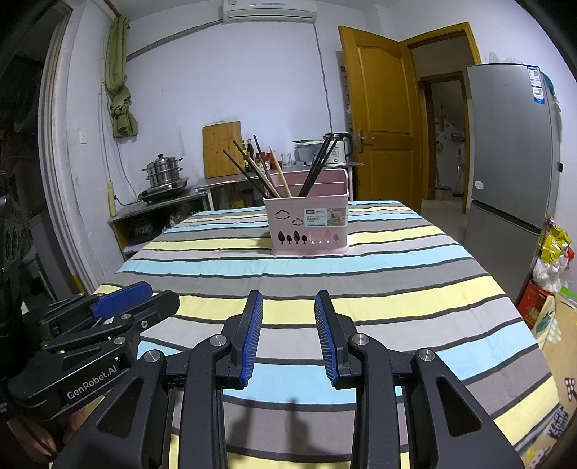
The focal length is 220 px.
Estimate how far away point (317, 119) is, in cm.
173.0
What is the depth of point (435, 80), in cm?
200.5
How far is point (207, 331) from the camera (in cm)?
24.8
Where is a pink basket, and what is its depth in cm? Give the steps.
Position in the image: (309, 225)
Endpoints: (267, 214), (346, 211)
Apparent span = √((346 - 267)² + (214 - 211)²) = 79 px
Physical span ≈ 13.6 cm
Depth = focal length · physical span / apparent span = 220 · 13.6 / 79 = 37.9 cm
